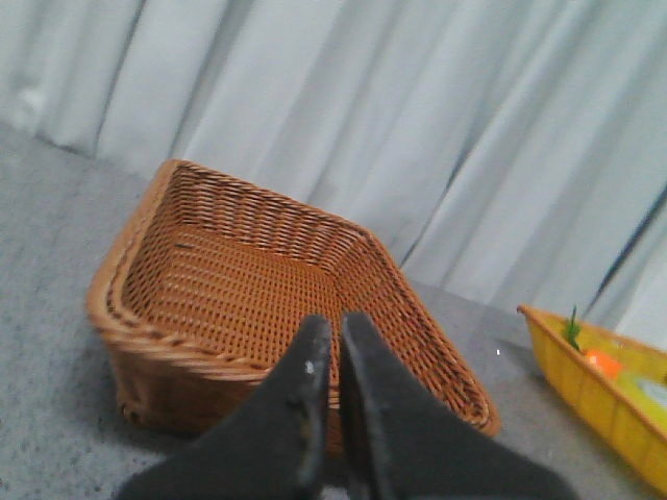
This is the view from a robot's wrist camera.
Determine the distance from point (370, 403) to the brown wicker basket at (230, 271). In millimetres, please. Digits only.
406

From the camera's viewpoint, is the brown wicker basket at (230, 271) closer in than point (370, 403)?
No.

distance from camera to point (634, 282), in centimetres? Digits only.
85.1

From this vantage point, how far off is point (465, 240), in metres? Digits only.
0.761

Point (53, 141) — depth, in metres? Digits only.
0.596

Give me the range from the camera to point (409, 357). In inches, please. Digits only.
15.5

